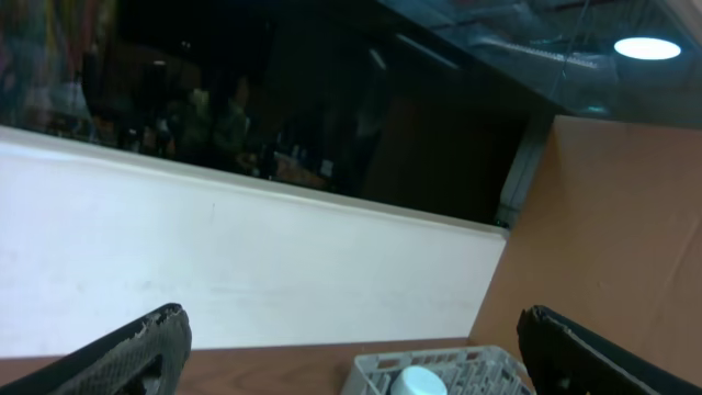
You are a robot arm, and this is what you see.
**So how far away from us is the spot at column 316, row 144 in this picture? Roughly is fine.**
Close to 103 centimetres.

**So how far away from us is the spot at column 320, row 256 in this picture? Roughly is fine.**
Close to 82 centimetres.

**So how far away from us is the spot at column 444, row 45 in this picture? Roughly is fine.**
Close to 117 centimetres.

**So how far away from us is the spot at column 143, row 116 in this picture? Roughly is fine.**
Close to 85 centimetres.

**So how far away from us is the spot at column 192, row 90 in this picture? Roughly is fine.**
Close to 88 centimetres.

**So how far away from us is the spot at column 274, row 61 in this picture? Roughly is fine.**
Close to 97 centimetres.

